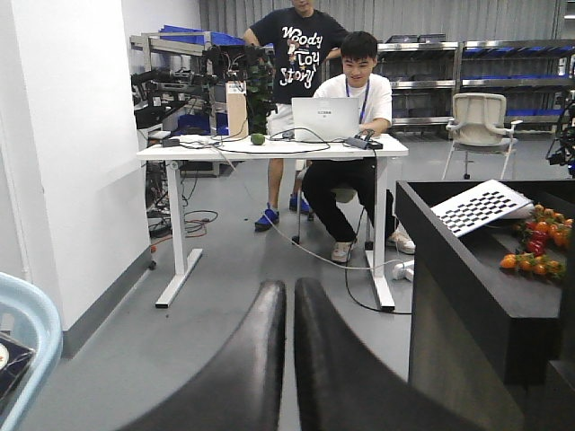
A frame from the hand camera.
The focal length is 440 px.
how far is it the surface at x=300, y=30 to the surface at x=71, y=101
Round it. About 1.7 metres
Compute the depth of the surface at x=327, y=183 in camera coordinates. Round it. About 2.5 metres
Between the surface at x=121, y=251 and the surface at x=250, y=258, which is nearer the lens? The surface at x=121, y=251
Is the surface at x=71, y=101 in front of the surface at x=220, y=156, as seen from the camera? Yes
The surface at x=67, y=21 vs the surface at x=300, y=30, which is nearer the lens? The surface at x=67, y=21
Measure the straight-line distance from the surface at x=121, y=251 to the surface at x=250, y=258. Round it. About 0.7 metres
